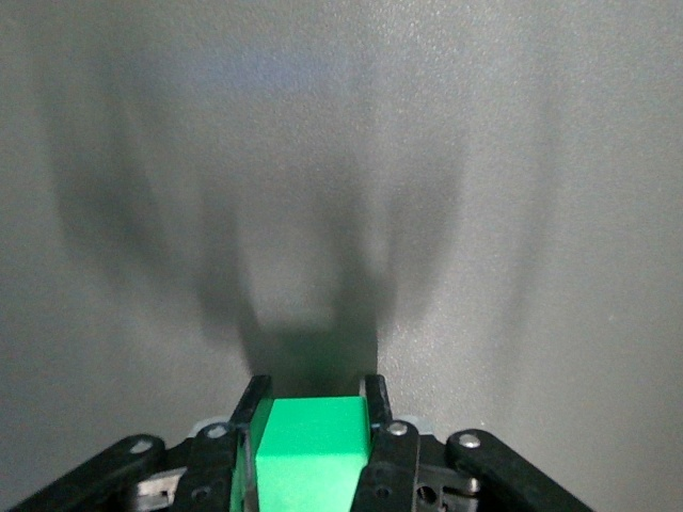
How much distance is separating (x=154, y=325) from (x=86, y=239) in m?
0.040

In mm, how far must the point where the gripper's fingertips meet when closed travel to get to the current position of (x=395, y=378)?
34

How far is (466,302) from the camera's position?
0.158 m

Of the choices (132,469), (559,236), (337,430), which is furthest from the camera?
(559,236)

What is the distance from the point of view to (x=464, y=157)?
141 mm

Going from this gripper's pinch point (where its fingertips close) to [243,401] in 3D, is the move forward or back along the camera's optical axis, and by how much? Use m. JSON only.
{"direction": "back", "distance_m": 0.026}

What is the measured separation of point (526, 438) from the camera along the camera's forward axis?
0.582 ft

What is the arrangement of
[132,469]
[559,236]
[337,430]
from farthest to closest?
1. [559,236]
2. [337,430]
3. [132,469]

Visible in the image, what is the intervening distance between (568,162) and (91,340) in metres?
0.190

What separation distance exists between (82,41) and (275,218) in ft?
0.268

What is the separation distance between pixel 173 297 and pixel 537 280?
13.8cm

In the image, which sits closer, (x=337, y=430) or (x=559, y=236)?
(x=337, y=430)

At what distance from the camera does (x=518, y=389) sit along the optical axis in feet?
0.558

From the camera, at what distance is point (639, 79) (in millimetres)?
134

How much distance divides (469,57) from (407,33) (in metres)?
0.021

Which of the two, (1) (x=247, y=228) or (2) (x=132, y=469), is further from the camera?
(1) (x=247, y=228)

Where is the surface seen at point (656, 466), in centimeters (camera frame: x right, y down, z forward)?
(13.9, 9.2, 18.3)

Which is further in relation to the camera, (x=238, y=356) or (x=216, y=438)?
(x=238, y=356)

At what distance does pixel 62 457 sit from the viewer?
7.07 inches

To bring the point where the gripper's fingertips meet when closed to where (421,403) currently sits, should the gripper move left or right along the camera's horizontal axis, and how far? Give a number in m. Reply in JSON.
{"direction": "right", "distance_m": 0.042}

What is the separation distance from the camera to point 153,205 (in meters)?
0.146

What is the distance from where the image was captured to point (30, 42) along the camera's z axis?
0.130m

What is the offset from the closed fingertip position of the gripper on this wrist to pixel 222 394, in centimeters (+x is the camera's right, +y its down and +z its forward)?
(-4.0, -0.7, 0.6)

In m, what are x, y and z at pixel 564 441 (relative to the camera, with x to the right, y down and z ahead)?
(0.095, 0.078, 0.178)

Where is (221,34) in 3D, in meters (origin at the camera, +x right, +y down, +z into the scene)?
(-0.039, -0.071, 0.129)

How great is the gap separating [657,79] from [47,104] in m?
0.200

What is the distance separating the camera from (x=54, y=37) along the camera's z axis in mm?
129
